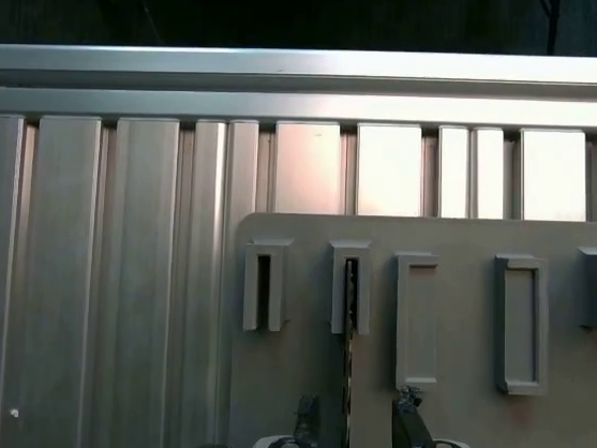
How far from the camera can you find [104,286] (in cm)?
20.6

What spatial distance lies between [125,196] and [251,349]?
9.5cm

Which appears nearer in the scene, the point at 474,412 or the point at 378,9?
the point at 474,412

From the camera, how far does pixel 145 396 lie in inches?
8.02

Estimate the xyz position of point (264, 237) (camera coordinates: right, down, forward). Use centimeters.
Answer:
(-1.6, 0.6, 19.9)

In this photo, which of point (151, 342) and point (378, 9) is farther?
point (378, 9)

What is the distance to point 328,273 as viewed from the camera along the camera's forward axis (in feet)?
0.64

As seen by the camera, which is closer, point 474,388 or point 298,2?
point 474,388

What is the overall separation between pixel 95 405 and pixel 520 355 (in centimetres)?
19.7

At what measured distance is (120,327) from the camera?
0.20 meters

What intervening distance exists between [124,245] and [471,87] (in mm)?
185

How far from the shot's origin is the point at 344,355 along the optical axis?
190mm

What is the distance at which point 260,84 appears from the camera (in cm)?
20.8

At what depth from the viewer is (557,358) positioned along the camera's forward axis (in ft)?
0.62

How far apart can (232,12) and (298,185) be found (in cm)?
95.3

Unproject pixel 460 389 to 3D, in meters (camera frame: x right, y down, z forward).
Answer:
(0.074, 0.076, 0.192)

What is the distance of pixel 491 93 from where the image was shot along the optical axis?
204 millimetres
